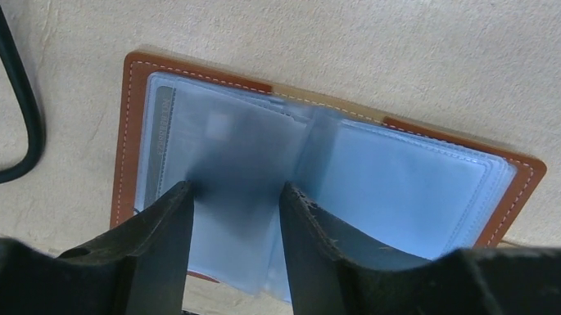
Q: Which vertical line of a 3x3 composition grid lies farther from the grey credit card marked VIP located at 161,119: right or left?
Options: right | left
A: right
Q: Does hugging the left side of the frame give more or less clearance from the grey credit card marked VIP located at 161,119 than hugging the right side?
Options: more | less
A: less
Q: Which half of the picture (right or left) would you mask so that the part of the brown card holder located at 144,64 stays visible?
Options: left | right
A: right
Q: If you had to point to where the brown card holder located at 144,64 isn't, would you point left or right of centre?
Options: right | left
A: right
